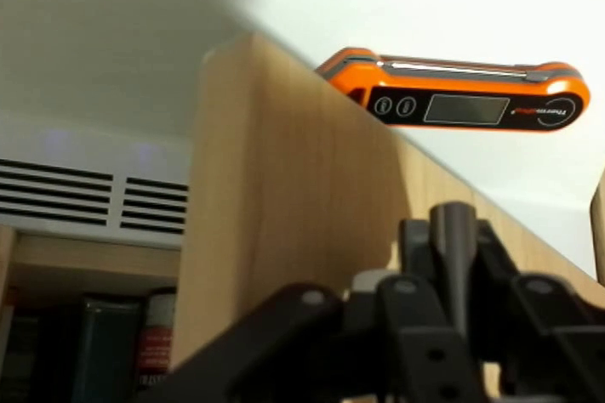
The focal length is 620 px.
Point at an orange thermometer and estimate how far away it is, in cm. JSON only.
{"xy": [467, 99], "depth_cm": 34.5}
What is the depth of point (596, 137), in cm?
41.2
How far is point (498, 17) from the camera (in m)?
0.331
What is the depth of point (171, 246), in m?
0.352
